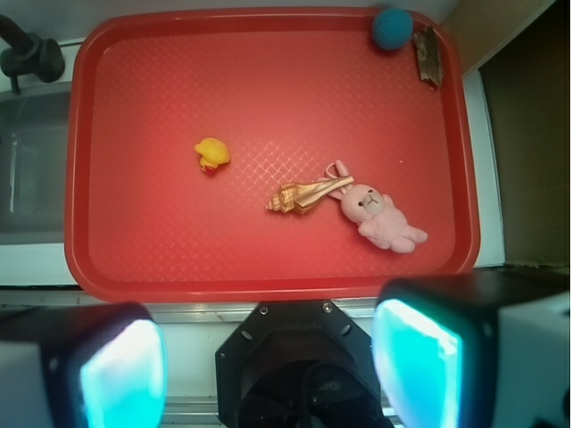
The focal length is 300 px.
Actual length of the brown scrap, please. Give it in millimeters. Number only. 56
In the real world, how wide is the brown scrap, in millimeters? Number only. 24
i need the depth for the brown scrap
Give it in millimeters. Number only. 288
